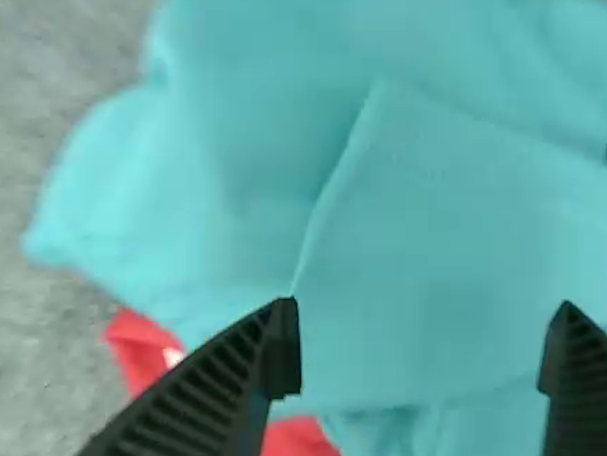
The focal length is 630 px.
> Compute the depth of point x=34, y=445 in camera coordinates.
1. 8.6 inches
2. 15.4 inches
1
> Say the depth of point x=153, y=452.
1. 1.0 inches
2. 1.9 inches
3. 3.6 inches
3
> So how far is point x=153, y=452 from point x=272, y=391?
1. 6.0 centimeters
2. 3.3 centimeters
2
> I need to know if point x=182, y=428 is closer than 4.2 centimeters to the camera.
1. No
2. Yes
1
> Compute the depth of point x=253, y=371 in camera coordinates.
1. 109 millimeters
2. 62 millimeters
1
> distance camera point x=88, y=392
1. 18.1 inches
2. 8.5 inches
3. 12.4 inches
2
